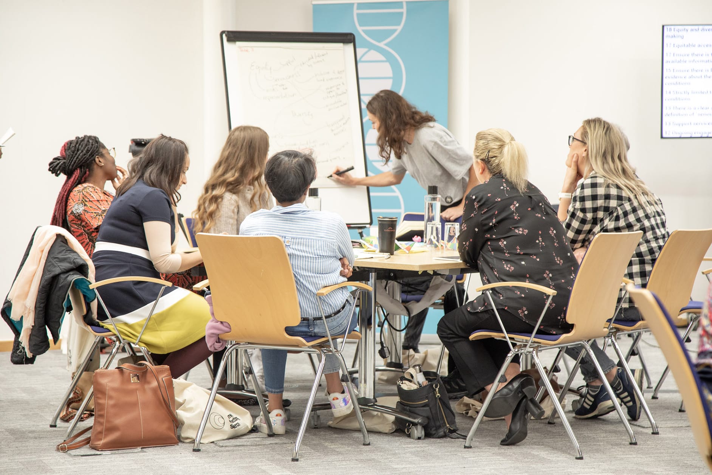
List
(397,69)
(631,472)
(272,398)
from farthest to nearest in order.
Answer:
(397,69), (272,398), (631,472)

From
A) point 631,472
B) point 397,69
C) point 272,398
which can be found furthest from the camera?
point 397,69

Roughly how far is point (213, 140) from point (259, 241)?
582 centimetres

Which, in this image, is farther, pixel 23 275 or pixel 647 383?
pixel 647 383

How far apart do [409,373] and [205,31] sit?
5402 mm

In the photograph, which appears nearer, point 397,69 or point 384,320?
point 384,320

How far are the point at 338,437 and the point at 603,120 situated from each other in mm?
2138

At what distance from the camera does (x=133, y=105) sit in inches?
422

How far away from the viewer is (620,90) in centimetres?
1109

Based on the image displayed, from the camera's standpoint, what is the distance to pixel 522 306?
5.56m

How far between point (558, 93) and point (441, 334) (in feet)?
17.9

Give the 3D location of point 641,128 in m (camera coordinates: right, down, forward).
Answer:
(2.28, -0.87, 11.09)

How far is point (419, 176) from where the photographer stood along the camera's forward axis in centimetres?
909

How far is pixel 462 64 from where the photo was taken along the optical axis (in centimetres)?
1099

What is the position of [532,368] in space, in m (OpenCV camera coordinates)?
(0.89, 0.66, 7.01)

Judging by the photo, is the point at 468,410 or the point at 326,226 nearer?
the point at 326,226

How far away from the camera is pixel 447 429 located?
6.00 metres

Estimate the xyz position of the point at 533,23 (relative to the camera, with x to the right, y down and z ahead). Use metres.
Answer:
(1.42, -1.71, 11.12)

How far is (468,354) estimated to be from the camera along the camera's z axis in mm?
6020

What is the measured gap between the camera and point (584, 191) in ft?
21.6

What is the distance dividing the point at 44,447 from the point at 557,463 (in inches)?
81.9

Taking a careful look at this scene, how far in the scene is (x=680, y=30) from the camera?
10.6m

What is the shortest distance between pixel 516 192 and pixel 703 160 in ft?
18.5
